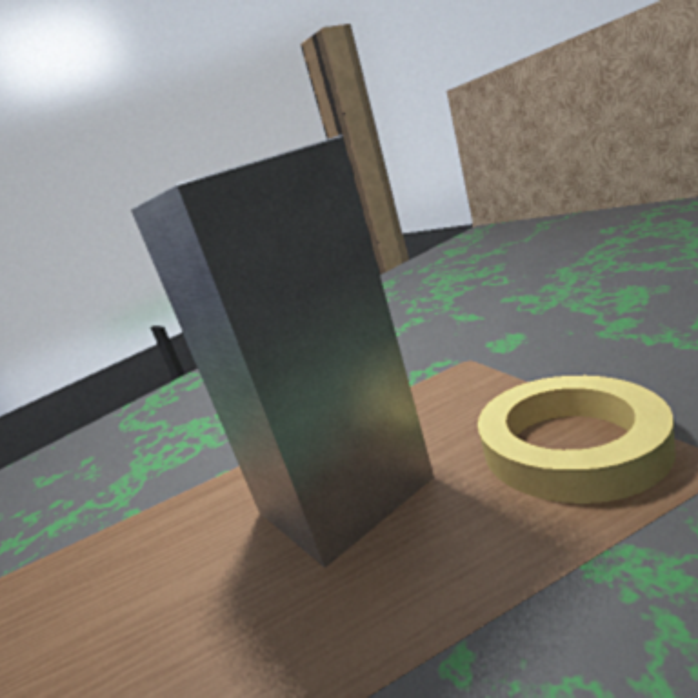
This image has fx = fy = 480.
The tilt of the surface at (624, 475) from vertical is 0 degrees.
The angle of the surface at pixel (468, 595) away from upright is 90 degrees.
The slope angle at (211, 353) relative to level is 90 degrees.
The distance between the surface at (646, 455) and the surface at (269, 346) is 8.5 inches.
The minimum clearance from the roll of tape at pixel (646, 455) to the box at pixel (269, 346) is 1.5 inches.
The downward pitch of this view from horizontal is 20 degrees.
